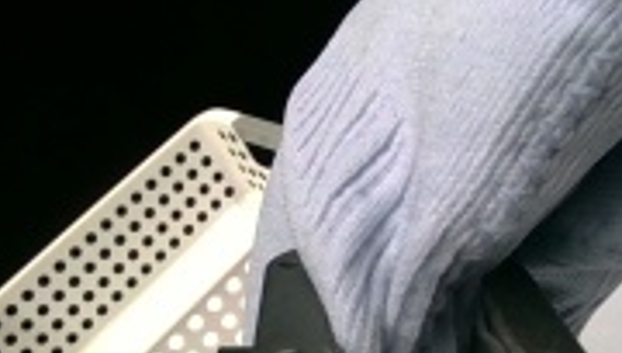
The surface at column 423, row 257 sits 8.4cm from the camera.
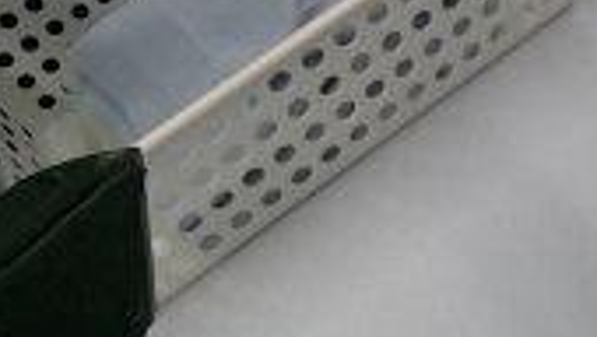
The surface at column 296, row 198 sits 31.2cm from the camera.
